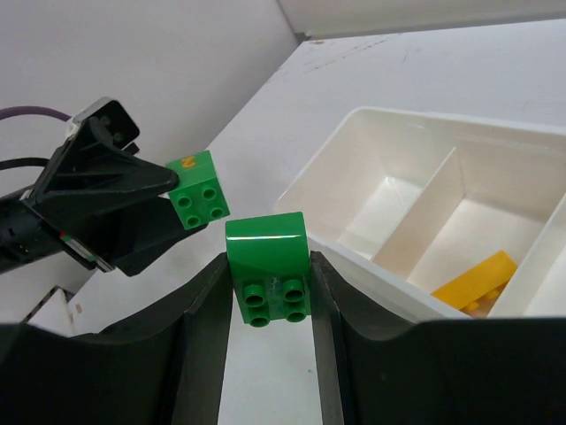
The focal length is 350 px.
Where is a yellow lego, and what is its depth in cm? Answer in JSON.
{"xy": [478, 273], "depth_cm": 24.3}
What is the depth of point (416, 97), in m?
0.448
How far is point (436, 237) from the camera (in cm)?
31.5
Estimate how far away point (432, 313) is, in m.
0.219
